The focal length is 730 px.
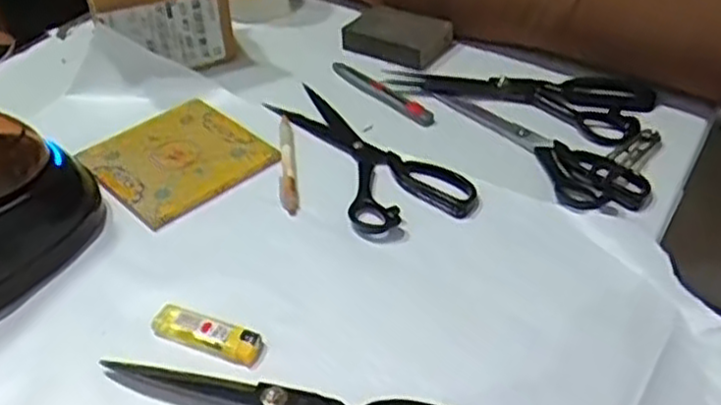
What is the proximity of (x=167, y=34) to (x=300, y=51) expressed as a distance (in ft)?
0.440

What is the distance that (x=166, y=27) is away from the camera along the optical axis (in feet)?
2.345

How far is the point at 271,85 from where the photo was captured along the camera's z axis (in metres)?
0.718

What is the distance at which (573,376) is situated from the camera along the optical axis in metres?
0.464

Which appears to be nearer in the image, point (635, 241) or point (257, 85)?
point (635, 241)

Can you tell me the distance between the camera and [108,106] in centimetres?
72.4

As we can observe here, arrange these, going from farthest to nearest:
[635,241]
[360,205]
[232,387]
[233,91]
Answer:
[233,91]
[360,205]
[635,241]
[232,387]

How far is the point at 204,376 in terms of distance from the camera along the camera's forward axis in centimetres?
45.5

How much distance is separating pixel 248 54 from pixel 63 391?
0.423 metres

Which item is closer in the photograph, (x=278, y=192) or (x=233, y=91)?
(x=278, y=192)

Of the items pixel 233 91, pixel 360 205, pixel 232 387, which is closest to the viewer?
pixel 232 387

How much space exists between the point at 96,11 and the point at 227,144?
0.639 feet

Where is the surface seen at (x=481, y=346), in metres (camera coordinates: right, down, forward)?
(0.078, 0.093, 0.474)

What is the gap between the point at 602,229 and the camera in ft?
1.774

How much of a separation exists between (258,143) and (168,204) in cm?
10.1

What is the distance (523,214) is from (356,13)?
369mm

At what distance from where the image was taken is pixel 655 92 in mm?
672

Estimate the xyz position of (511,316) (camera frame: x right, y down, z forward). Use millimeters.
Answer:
(102, 76, 494)

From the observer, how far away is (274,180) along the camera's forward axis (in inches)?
23.82

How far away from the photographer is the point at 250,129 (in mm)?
670

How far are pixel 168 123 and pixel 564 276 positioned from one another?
0.377 metres

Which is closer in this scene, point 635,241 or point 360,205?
point 635,241

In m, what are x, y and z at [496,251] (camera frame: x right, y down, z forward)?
(0.099, 0.035, 0.535)
